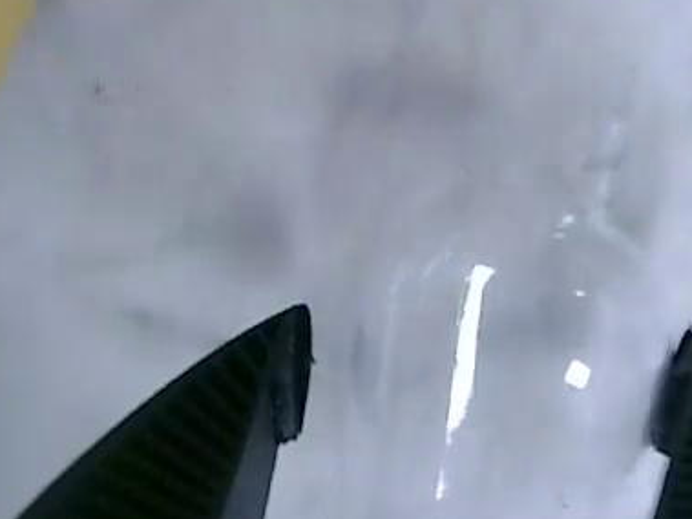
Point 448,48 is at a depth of 12.8 cm.
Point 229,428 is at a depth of 10.9 cm.
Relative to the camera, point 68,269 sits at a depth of 14.2 cm.
